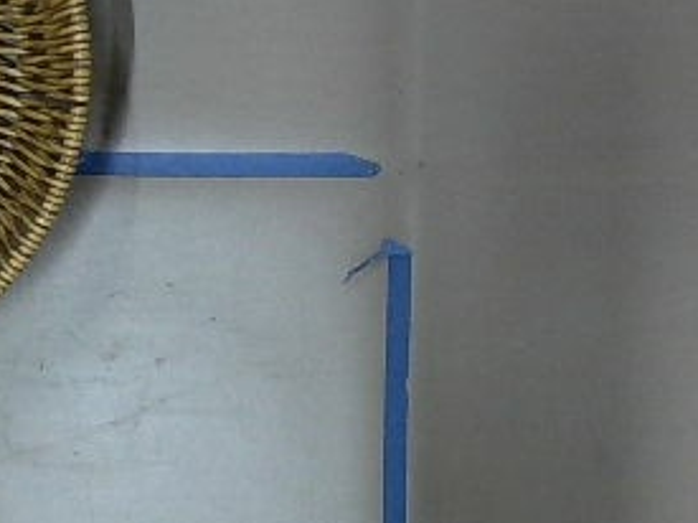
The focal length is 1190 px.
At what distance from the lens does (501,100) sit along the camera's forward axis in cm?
47.5

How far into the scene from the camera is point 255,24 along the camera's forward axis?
472mm

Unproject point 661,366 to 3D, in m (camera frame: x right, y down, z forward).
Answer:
(0.128, 0.043, 0.488)

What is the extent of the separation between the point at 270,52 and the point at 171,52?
0.039m

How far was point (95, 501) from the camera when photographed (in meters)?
0.496

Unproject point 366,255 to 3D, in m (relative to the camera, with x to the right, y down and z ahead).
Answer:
(0.007, -0.003, 0.483)

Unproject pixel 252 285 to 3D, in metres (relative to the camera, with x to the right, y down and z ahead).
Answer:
(-0.039, 0.010, 0.484)

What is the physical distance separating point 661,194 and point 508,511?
14.5 centimetres

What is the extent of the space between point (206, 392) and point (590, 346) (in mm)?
159

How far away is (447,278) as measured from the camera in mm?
484

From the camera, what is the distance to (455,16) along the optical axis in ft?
1.544

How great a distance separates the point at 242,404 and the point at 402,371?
68 millimetres

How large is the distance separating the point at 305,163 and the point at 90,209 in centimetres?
8.9

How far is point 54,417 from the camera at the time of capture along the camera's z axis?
0.492 m

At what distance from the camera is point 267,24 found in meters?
0.472

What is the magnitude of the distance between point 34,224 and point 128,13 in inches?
3.71

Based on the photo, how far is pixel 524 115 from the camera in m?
0.475

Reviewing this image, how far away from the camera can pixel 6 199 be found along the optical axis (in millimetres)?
463
